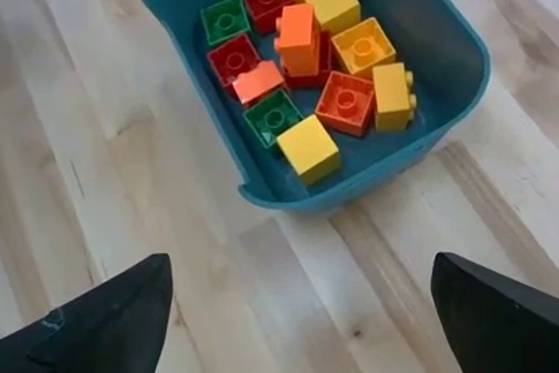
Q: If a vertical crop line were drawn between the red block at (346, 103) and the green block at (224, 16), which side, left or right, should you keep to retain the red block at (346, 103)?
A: right
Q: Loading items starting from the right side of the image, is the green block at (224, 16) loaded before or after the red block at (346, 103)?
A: after
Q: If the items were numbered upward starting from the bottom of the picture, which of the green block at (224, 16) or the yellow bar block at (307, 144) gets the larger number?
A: the green block
